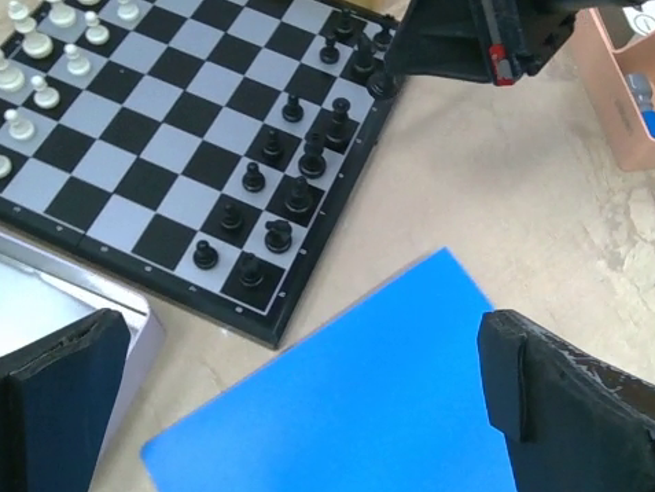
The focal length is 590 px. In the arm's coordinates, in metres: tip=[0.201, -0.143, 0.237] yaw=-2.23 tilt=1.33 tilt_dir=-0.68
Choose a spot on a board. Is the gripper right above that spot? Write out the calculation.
Board: pixel (120, 188)
Going straight down, the gripper lands at: (297, 445)
Error right in the image ≈ -0.123 m
Error up in the image ≈ 0.157 m
Image right, in the arm's axes = (cos(yaw), sin(yaw)) = (cos(-2.23), sin(-2.23)) = (-0.612, -0.790)
Image up, in the arm's axes = (-sin(yaw), cos(yaw)) = (0.790, -0.612)
Move = error right · image right + error up · image up = -0.123 · (-0.612, -0.790) + 0.157 · (0.790, -0.612) = (0.199, 0.001) m
New position = tip + move = (0.201, -0.143) + (0.199, 0.001) = (0.400, -0.142) m
Distance to move = √(0.199² + 0.001²) = 0.199 m
Lined up (within 0.02 m)? 0.199 ≥ 0.02, so no
